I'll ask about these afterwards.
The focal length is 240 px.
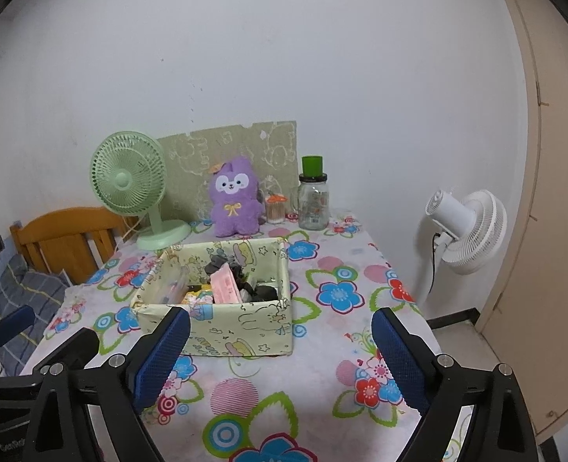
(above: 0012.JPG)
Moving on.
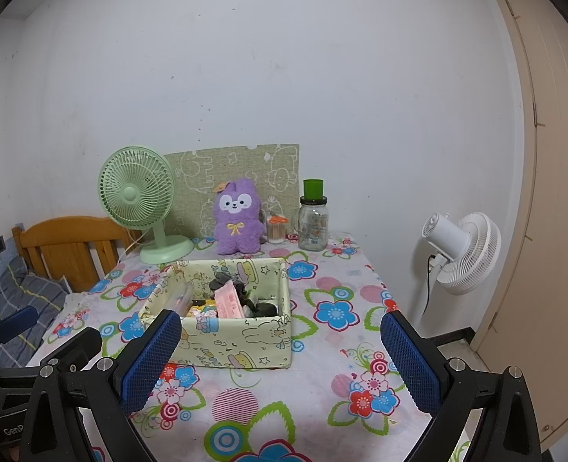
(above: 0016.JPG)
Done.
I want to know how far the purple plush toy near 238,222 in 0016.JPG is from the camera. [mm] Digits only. 633
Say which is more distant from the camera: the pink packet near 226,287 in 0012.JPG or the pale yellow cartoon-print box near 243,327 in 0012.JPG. pink packet
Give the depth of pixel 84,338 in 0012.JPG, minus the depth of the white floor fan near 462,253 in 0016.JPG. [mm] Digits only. -512
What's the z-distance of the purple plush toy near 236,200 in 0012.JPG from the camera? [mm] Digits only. 608
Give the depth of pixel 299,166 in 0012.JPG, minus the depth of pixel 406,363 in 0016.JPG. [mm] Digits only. 623
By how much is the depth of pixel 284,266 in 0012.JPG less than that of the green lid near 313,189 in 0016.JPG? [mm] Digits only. 296
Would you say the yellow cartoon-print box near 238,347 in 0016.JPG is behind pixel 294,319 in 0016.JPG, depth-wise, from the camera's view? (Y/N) N
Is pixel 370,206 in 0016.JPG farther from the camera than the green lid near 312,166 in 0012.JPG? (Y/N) Y
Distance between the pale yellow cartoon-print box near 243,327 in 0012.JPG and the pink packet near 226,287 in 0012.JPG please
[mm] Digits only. 78
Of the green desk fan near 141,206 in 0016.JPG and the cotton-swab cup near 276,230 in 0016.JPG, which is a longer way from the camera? cotton-swab cup
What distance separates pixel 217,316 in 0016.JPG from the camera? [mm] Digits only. 336
